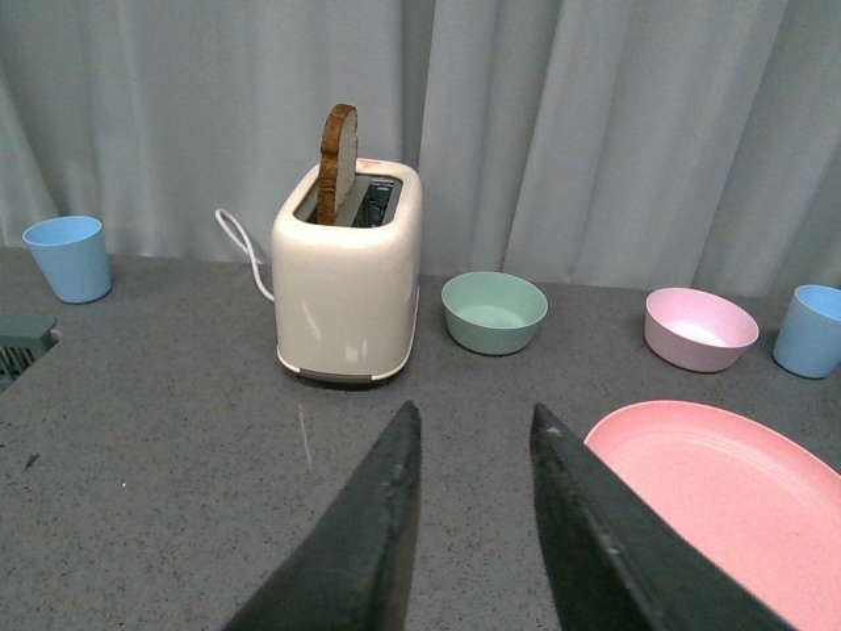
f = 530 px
[INFO] the pink plate at 740,492 L-R distance from jaws: Right: 25.5 cm
[INFO] forward gap from the jaw tips along the approach axis to the pink plate at 740,492: 22.2 cm
[INFO] Up/down (gripper camera) from the tool axis to the pink plate at 740,492: Down
